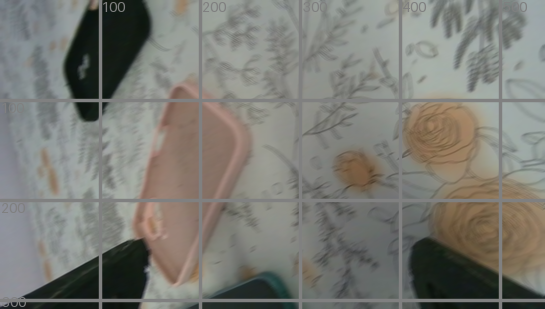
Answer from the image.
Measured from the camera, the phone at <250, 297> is 17.5 cm away.
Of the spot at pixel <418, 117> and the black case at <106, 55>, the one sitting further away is the black case at <106, 55>.
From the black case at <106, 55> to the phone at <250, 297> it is 24.8 cm.
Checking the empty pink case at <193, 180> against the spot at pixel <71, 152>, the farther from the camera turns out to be the spot at pixel <71, 152>.
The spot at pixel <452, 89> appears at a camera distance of 10.8 cm.
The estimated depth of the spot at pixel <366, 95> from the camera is 12.8 cm.
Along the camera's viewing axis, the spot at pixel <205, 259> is 21.0 cm out.
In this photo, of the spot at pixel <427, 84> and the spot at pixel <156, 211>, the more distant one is the spot at pixel <156, 211>.
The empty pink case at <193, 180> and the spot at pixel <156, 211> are 6.0 cm apart.
